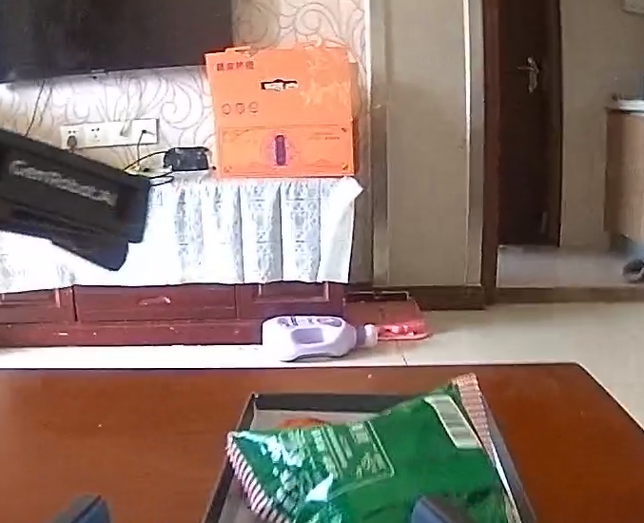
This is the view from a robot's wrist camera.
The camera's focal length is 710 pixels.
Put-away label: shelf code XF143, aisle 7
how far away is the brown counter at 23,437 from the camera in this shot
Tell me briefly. 0.53 metres from the camera.
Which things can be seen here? There is a green packet, a dark-edged tray, a brown table, an orange box, a pale purple bottle on the floor, a cabinet with a white cloth, wall sockets, a door and some black gripper parts.
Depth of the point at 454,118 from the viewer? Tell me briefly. Looks like 2.52 metres.
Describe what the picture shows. A shiny green packet rests in a dark-edged tray on a brown table, with a cloth-covered cabinet, an orange box and a doorway behind it.
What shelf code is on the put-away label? XF143
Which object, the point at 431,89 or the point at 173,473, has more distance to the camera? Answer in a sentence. I think the point at 431,89.
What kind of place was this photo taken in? It looks like a living room in a home.
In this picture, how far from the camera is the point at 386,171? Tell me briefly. Roughly 2.55 metres.
